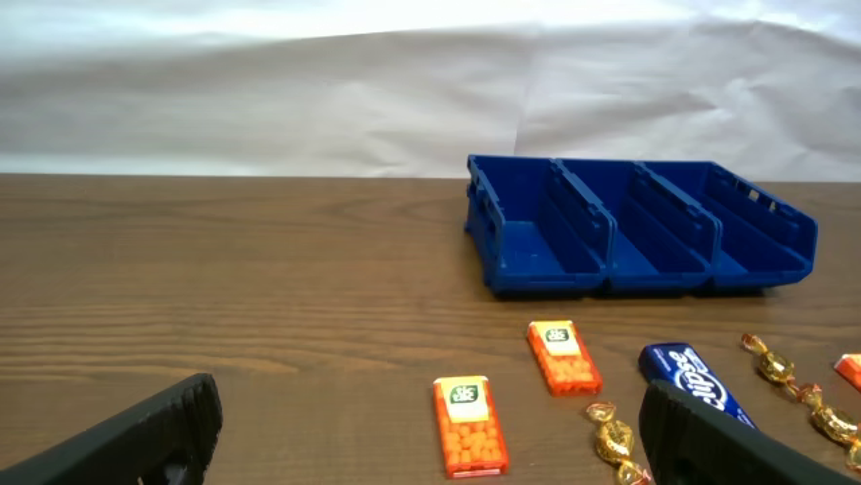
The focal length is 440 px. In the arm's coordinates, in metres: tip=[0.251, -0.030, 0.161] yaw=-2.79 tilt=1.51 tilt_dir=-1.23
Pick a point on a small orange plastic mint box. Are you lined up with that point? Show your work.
Small orange plastic mint box: at (474, 443)
Spot straight below the gripper: below the image
Gap right in the image ≈ 0.036 m
Gap up in the image ≈ 0.103 m
Image right, in the arm's axes = (cos(yaw), sin(yaw)) = (cos(-2.79), sin(-2.79)) = (-0.939, -0.344)
Image up, in the arm's axes = (-sin(yaw), cos(yaw)) = (0.344, -0.939)
Move = gap right * image right + gap up * image up = 0.036 * (-0.939, -0.344) + 0.103 * (0.344, -0.939) = (0.002, -0.109) m
New position = tip + move = (0.251, -0.030) + (0.002, -0.109) = (0.253, -0.139) m
Length of the move = sqrt(0.002^2 + (-0.109)^2) = 0.109 m
Lined up (within 0.02 m)? 0.109 >= 0.02, so no
